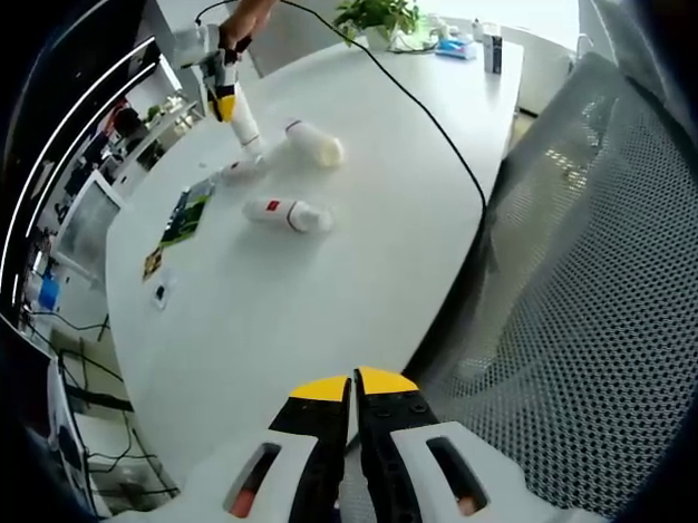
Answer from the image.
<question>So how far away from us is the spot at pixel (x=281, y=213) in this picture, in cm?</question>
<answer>Roughly 25 cm.</answer>
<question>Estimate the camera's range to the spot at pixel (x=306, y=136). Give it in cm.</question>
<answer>Roughly 32 cm.</answer>
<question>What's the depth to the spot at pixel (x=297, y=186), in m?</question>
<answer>Roughly 0.31 m.</answer>
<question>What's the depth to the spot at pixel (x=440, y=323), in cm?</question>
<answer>Roughly 19 cm.</answer>
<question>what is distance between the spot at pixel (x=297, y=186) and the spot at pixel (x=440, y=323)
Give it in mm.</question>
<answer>Roughly 251 mm.</answer>
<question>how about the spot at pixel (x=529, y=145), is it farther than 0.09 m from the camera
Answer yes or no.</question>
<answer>Yes.</answer>
